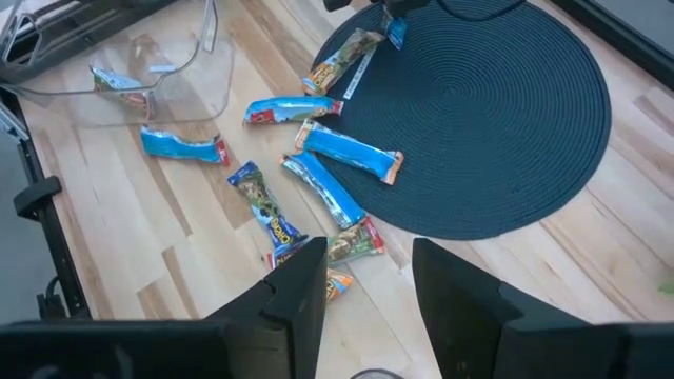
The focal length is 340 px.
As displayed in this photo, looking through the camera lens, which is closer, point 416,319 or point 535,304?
point 535,304

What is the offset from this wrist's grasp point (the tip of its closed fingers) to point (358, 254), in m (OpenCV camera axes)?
(0.011, 0.049, 0.264)

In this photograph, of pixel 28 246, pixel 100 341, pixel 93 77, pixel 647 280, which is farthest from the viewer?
pixel 93 77

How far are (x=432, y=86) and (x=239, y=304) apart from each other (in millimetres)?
444

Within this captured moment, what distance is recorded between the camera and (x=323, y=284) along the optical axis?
9.2cm

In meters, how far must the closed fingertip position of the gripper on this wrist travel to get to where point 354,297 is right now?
0.279

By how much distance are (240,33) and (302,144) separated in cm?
22.6

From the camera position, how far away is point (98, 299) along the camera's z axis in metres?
0.396

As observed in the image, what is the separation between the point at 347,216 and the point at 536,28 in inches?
14.77

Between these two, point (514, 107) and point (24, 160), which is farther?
point (24, 160)

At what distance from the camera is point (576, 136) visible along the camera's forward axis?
410 mm

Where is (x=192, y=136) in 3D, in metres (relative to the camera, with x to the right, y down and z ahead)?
(-0.199, -0.076, 0.463)

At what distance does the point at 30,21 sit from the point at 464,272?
75.5 cm

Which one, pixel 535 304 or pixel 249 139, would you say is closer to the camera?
pixel 535 304

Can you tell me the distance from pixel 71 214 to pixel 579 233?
24.12 inches

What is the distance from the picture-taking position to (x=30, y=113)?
0.504 meters

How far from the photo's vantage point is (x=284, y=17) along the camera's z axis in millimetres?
524

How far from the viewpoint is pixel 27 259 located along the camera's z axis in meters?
0.417

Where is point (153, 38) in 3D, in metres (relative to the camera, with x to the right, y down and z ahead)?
(-0.292, -0.242, 0.535)

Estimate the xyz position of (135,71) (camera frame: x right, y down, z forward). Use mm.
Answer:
(-308, -183, 514)

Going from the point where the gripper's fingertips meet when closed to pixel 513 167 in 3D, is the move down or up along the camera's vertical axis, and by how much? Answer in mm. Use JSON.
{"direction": "up", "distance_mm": 47}

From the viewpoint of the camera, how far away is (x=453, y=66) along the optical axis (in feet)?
1.511

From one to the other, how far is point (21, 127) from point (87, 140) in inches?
4.15

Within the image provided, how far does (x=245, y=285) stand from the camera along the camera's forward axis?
1.267 ft

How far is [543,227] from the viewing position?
0.378m

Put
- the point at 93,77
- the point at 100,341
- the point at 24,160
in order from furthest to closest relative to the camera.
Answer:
the point at 93,77
the point at 24,160
the point at 100,341

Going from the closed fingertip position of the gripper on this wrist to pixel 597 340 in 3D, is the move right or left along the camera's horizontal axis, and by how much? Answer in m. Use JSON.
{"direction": "right", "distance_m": 0.020}
